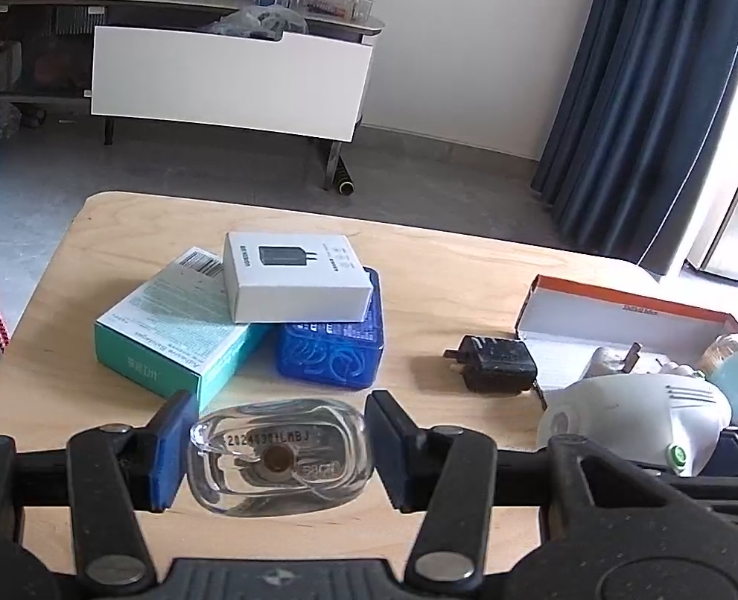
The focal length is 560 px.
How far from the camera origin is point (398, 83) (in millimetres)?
1560

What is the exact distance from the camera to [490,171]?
1.75 metres

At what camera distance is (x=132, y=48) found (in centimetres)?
96.0

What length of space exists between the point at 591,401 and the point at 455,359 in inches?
7.65

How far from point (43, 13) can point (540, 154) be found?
1.57 meters

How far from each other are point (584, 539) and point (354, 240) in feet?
1.29

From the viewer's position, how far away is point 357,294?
11.61 inches

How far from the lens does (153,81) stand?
1017 millimetres

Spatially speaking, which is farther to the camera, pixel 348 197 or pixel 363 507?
pixel 348 197

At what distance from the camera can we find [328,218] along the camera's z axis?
0.47 m

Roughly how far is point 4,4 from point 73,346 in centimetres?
115.8

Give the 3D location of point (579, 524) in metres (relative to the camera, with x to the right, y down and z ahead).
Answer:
(0.031, 0.032, 0.071)

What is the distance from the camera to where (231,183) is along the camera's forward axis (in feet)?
4.20

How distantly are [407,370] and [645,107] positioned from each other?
49.06 inches

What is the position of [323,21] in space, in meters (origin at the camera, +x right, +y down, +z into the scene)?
(-0.085, -0.614, 1.115)

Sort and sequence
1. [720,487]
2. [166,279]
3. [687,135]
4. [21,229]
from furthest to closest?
[687,135], [21,229], [166,279], [720,487]

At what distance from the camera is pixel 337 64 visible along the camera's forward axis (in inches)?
42.33

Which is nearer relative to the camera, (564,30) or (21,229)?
(21,229)

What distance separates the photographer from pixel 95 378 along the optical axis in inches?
10.36

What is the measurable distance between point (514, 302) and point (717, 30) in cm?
108.2

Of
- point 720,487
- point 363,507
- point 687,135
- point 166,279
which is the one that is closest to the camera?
point 720,487

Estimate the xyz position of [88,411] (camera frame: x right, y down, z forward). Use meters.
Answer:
(-0.137, 0.057, 0.246)

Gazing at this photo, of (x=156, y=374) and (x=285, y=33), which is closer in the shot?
(x=156, y=374)
